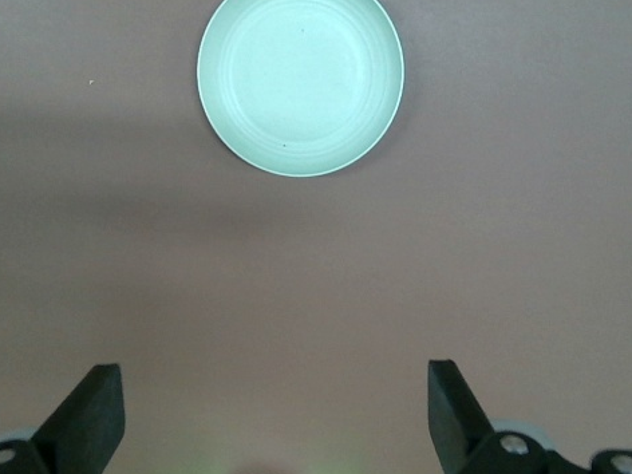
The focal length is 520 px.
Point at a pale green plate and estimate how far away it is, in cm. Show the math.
Pixel: (301, 66)
Edge pixels: (198, 71), (403, 71)
Size in pixels = 403 - 198 = 205 px
Real size ~ 22.5 cm
Depth = focal length * real size / size in pixels = 520 * 22.5 / 205 = 57.1 cm
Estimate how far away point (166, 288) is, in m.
0.641
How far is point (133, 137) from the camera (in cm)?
60.2
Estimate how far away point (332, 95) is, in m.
0.585
